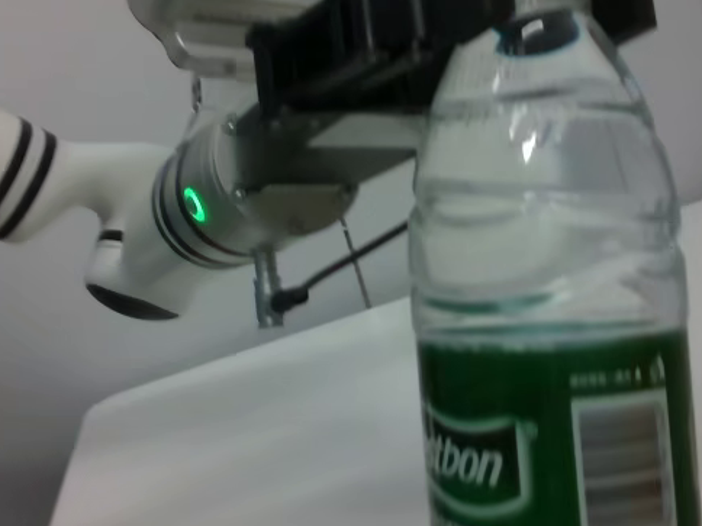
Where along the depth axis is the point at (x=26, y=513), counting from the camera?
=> It's 0.781 m away.
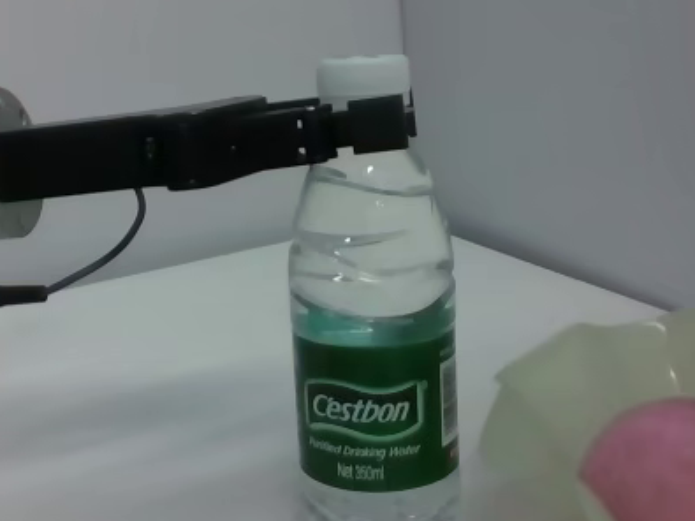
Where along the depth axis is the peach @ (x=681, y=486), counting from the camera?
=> It's 0.341 m away.
